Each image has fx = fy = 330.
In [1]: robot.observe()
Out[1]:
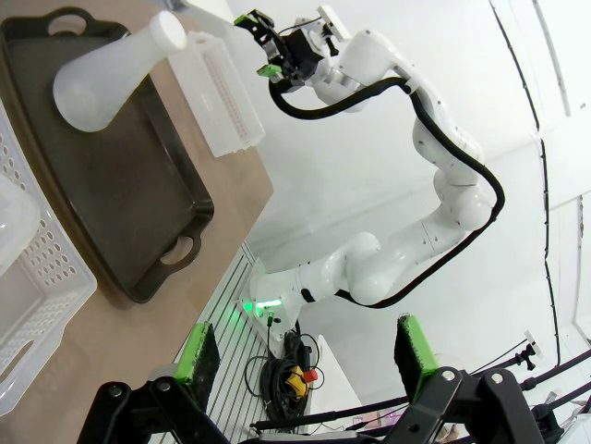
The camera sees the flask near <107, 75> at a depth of 31 cm.
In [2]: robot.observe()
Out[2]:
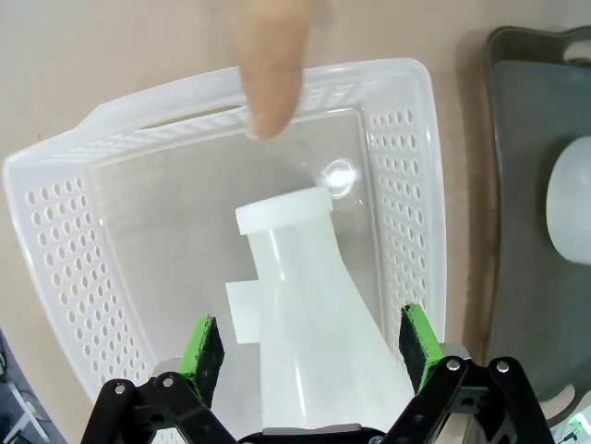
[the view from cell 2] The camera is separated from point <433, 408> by 8 cm.
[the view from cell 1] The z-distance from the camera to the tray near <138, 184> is 45 cm.
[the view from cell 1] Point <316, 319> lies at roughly 196 cm from the camera.
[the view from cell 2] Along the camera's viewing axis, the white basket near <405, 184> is 16 cm out.
